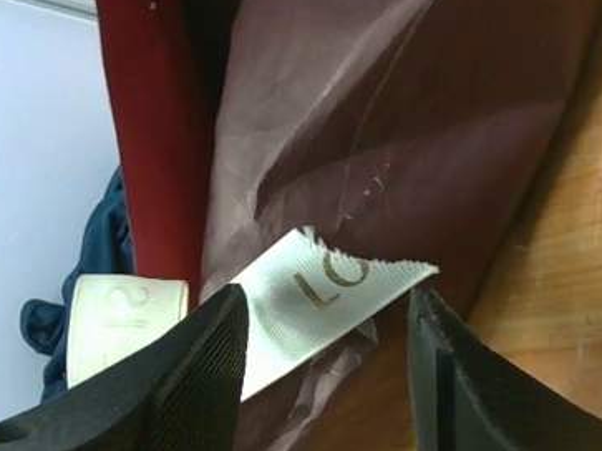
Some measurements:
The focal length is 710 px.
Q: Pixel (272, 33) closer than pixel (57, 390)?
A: Yes.
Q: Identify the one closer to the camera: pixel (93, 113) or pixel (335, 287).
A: Pixel (335, 287).
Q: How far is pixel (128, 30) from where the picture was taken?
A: Around 0.148 metres.
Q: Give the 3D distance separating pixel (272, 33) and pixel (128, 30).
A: Around 0.031 metres.
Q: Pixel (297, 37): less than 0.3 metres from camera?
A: Yes.
